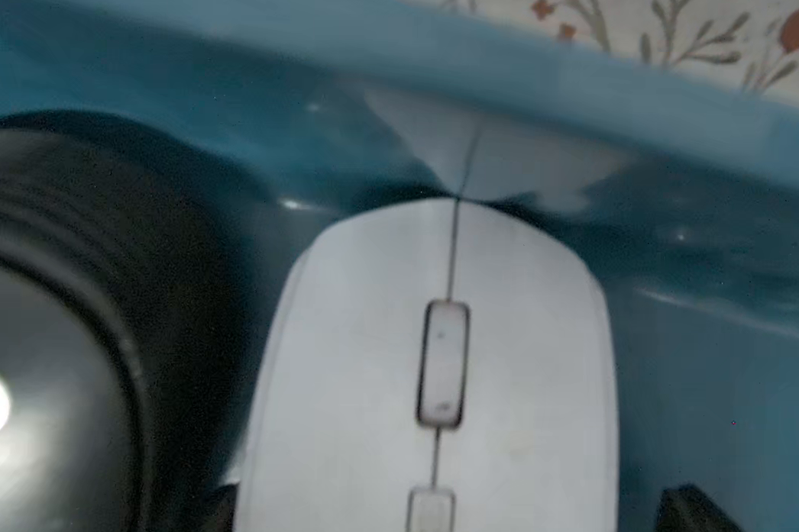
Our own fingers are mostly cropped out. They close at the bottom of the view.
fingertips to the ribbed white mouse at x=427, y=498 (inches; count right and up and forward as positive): -0.2, +0.9, -0.6
